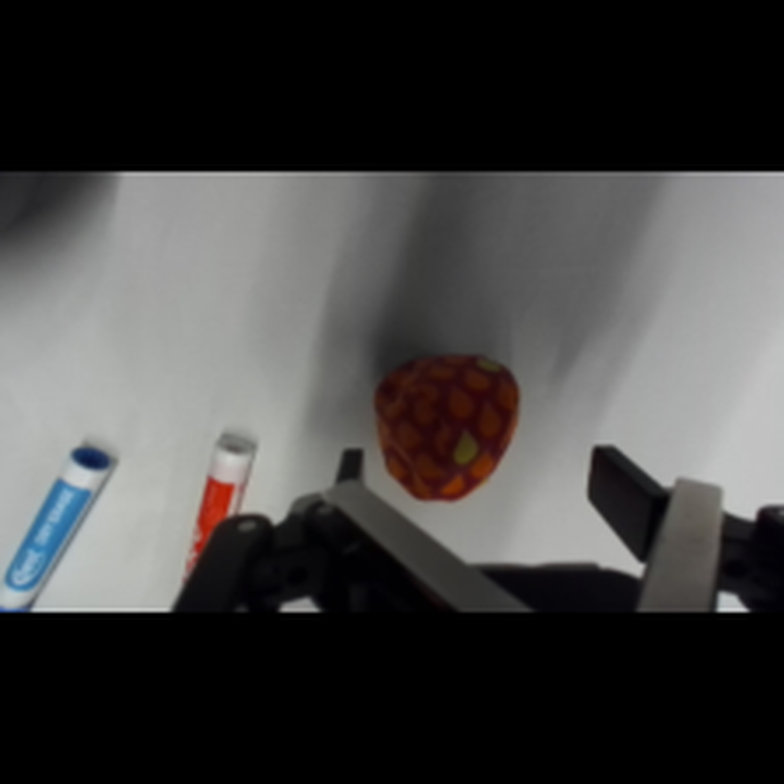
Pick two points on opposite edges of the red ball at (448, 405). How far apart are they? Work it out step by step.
Physical size ≈ 5.6 cm
Edges: (448, 355), (448, 498)
Size in the image = 498 − 355 = 143 px
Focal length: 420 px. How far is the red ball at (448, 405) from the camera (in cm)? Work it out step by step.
Distance = focal length × physical size / size in the image = 420 × 5.6 / 143 = 16.4 cm
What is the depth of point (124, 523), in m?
0.216
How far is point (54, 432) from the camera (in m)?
0.201
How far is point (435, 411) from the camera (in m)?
0.159
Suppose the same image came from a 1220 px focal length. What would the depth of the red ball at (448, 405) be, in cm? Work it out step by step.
Distance = focal length × physical size / size in the image = 1220 × 5.6 / 143 = 47.8 cm
